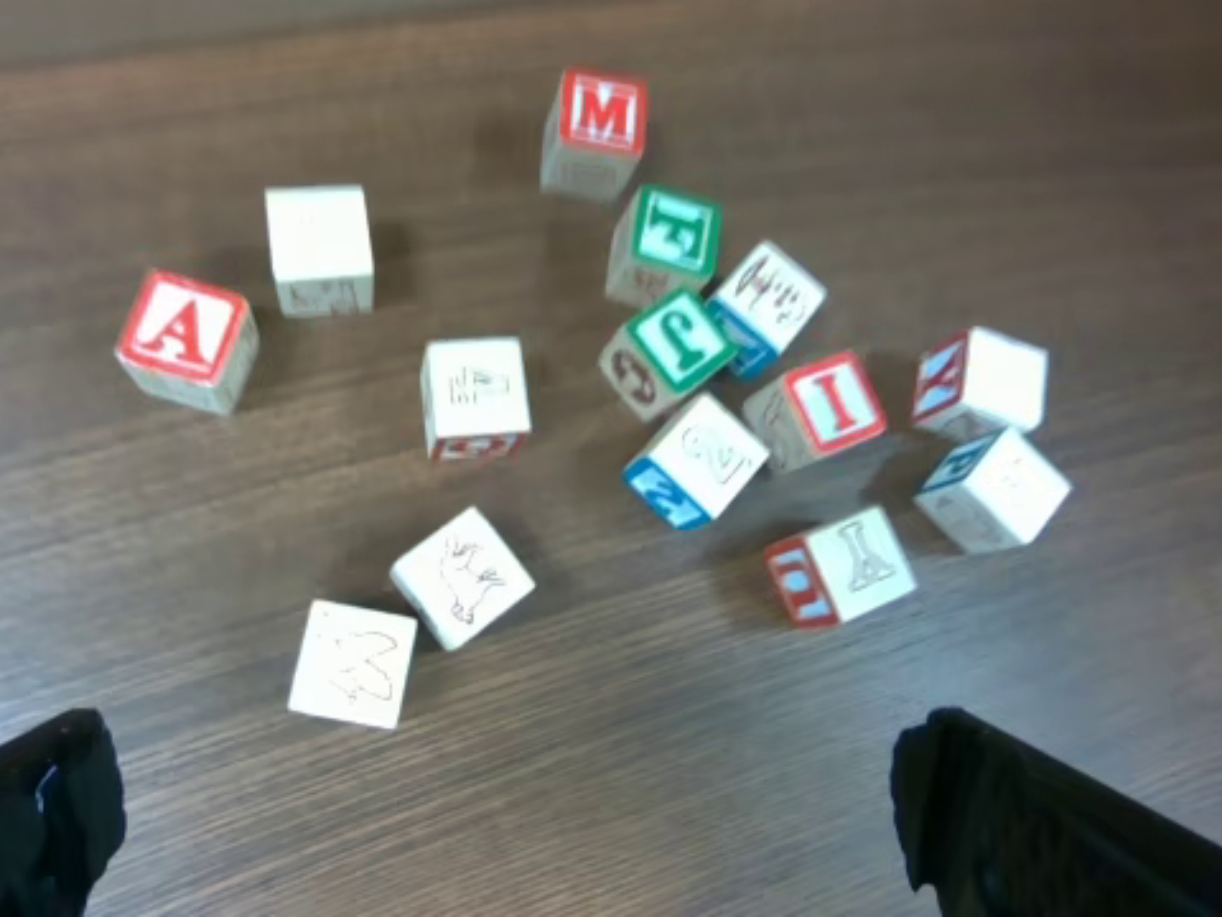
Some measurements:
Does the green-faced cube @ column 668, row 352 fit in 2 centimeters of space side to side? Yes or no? no
